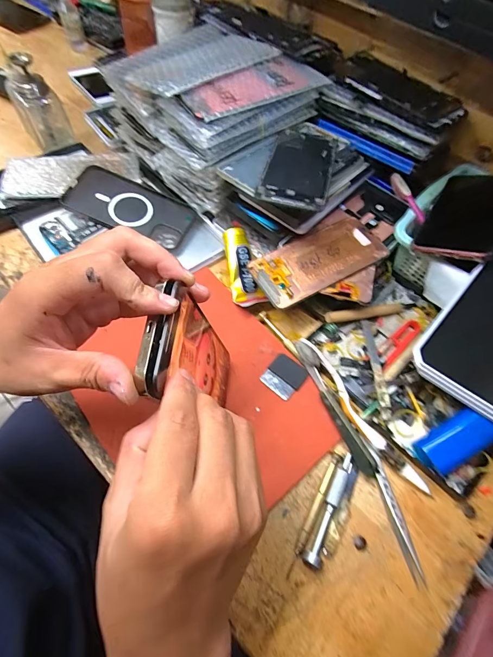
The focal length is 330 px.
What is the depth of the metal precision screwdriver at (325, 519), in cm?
29.2
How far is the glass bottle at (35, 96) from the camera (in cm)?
49.1
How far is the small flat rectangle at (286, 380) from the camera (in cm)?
35.3
